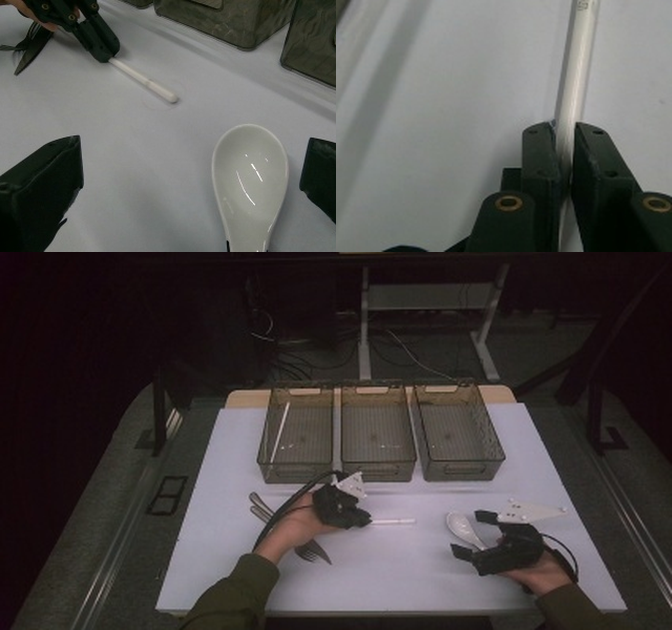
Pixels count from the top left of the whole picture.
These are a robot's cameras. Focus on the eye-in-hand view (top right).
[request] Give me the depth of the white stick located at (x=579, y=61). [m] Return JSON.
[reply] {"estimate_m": 0.125}
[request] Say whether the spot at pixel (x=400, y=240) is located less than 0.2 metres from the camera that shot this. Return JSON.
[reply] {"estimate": true}
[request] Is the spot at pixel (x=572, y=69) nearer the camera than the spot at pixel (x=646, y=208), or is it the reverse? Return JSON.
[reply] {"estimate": "spot at pixel (x=646, y=208)"}
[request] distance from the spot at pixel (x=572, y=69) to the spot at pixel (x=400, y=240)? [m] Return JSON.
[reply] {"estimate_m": 0.084}
